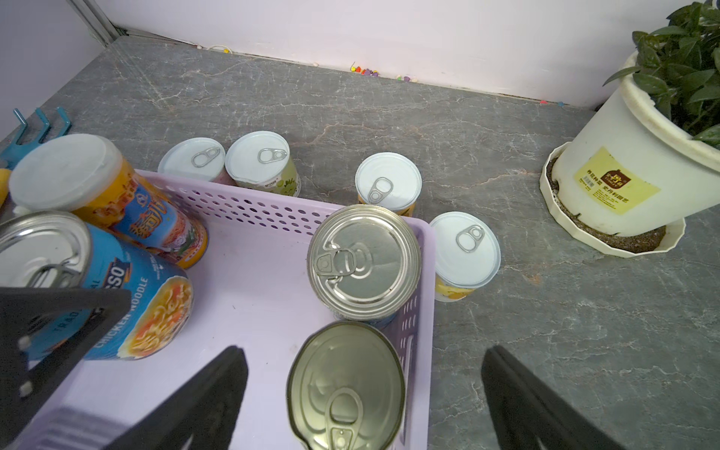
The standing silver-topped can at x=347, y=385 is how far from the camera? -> 15.5 centimeters.
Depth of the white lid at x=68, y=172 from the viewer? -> 18.2 centimeters.
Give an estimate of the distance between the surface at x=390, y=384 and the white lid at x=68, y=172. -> 26.4 centimeters.
